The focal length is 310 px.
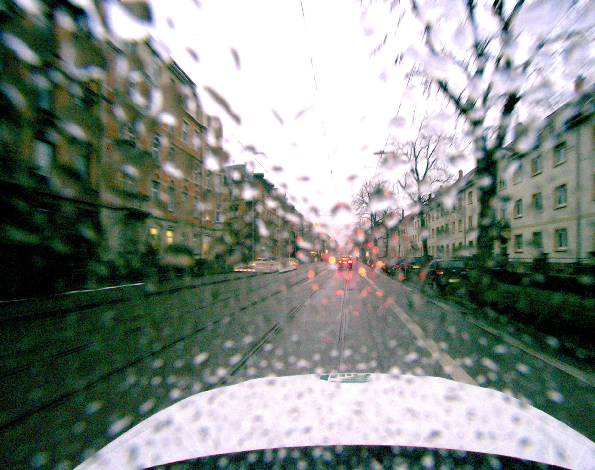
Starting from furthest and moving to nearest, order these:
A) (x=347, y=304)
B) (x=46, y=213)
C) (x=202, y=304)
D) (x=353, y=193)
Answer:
(x=353, y=193) > (x=46, y=213) > (x=202, y=304) > (x=347, y=304)

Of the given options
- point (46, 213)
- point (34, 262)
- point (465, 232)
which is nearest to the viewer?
point (34, 262)

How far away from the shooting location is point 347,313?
28.0 feet

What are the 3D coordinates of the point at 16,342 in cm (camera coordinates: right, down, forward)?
(-483, 189, 618)

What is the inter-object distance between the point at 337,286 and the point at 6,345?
12390 millimetres

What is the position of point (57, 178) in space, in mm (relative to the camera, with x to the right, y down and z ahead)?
(-13684, -3181, 20843)

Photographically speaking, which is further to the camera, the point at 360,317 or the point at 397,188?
the point at 397,188

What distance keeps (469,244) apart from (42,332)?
38650mm

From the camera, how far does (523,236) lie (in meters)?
24.3

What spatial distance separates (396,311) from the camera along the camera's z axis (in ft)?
28.1

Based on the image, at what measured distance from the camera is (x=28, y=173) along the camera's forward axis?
18420 mm

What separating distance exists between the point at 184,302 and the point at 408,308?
7.40 metres

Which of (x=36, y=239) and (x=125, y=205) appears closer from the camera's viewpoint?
(x=36, y=239)

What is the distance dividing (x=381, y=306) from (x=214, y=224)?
35.0 m

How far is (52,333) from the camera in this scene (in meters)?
6.89

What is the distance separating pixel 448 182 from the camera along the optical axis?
17.0 metres

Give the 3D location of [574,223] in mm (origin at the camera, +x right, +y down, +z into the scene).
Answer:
(18243, -789, 18266)

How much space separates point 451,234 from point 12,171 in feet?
145

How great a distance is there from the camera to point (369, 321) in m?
7.31

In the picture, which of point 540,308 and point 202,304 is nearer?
point 540,308

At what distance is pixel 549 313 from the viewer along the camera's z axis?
555cm

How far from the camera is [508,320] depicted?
6.71m

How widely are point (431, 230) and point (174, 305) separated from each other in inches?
2047
